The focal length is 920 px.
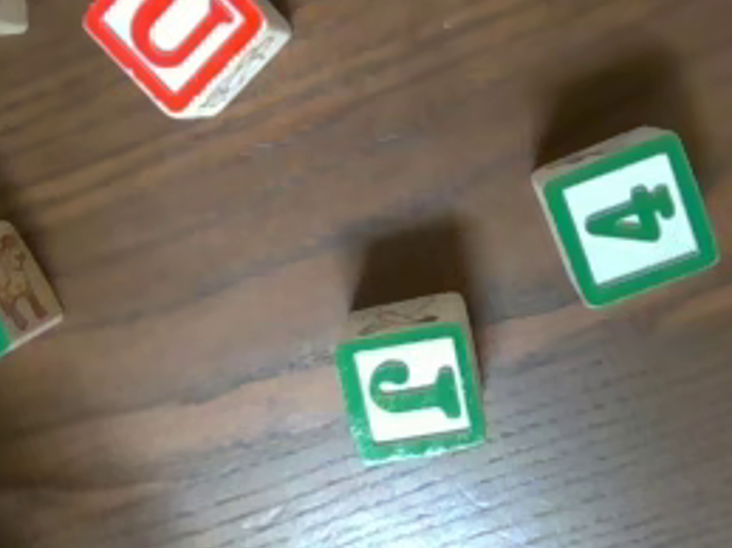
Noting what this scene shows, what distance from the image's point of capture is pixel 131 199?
0.778 ft

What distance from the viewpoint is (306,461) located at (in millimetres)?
245

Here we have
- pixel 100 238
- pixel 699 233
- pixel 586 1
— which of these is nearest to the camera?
pixel 699 233

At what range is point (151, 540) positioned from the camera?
0.255 metres

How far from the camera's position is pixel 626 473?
23.7 centimetres

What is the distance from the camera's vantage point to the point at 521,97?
8.77 inches

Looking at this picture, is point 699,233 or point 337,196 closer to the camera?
point 699,233

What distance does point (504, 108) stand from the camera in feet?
0.734

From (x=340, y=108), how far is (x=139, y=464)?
0.111 metres

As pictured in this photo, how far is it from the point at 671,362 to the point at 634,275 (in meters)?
0.044

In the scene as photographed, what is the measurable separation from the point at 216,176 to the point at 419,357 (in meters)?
0.072

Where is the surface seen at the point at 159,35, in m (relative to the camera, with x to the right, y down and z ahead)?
(-0.044, -0.051, 0.199)

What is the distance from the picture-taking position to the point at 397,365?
8.13 inches

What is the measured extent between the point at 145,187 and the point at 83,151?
0.060 feet

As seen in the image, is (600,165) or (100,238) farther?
(100,238)

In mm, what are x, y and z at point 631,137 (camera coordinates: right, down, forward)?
(60, -31, 207)

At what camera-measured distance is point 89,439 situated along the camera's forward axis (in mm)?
251

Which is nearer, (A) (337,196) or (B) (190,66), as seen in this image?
(B) (190,66)

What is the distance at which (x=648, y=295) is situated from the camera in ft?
0.748

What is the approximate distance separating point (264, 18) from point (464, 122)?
2.23 inches

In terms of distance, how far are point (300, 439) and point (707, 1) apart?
0.483ft

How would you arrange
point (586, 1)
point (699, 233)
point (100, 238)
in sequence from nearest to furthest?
point (699, 233), point (586, 1), point (100, 238)

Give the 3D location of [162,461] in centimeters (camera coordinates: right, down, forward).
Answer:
(-5.6, 5.2, 25.0)
